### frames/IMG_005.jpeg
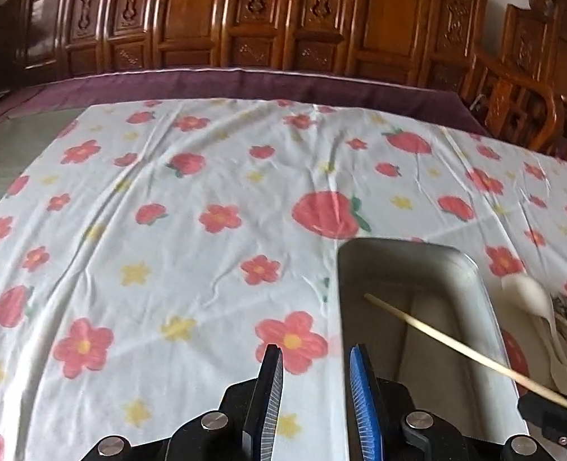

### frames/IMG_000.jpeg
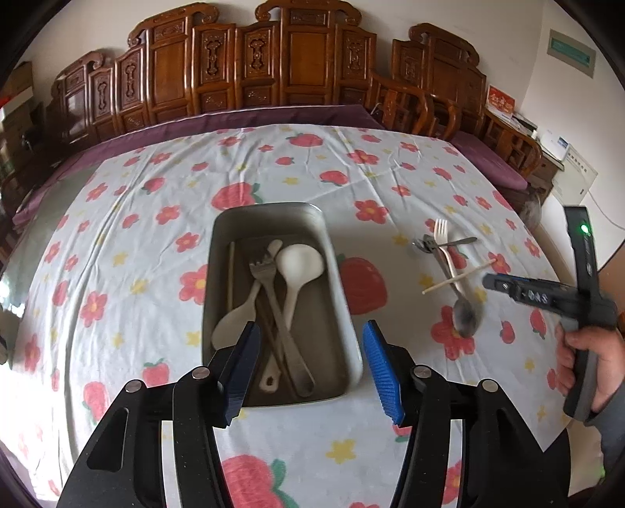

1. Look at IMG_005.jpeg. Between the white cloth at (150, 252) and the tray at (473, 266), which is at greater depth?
the white cloth
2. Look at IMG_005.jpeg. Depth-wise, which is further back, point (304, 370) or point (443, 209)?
point (443, 209)
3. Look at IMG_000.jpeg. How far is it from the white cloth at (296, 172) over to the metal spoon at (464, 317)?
approx. 0.352 metres
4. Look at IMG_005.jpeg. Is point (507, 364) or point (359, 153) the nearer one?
point (507, 364)
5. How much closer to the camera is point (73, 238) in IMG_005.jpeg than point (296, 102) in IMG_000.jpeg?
0.675 metres
